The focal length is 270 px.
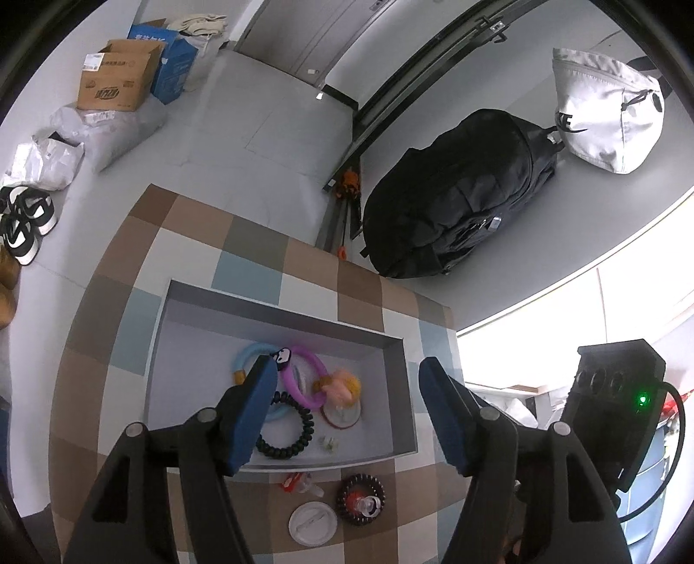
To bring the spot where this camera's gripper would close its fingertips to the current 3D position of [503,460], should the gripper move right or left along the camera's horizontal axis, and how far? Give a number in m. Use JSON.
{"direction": "right", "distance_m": 0.041}

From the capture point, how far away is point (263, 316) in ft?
0.55

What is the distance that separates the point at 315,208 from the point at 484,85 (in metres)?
0.81

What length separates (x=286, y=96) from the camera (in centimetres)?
137.1

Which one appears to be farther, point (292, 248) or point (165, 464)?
point (292, 248)

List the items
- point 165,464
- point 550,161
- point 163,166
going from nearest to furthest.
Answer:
1. point 165,464
2. point 550,161
3. point 163,166

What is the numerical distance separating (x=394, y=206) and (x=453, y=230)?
139 mm

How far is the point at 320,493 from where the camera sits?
0.17 metres

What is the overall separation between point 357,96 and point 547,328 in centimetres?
224.4

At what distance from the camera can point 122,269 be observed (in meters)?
0.15

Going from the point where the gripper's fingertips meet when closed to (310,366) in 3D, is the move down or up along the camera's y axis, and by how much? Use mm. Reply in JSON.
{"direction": "down", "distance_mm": 25}

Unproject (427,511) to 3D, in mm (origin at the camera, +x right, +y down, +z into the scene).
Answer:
(88, 234, 210)

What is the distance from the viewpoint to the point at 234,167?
841 mm

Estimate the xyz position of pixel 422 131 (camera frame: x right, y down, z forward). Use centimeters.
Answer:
(28.5, -61.4, 83.3)

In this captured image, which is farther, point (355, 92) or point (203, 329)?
point (355, 92)

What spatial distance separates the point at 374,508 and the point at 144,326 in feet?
0.76

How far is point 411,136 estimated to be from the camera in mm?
887

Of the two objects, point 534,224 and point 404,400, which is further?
point 534,224

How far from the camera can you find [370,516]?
0.17m

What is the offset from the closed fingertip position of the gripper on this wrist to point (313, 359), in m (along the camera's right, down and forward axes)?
(-0.027, 0.018, 0.087)

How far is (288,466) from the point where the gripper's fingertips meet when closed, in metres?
0.07

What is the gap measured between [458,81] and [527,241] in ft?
2.63

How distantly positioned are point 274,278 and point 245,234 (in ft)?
0.18

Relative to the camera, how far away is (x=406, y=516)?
0.644ft

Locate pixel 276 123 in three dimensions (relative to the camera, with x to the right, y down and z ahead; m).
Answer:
(-0.358, -0.891, 1.144)

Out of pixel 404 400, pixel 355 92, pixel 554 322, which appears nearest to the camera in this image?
pixel 404 400

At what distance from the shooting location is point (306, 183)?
3.420ft
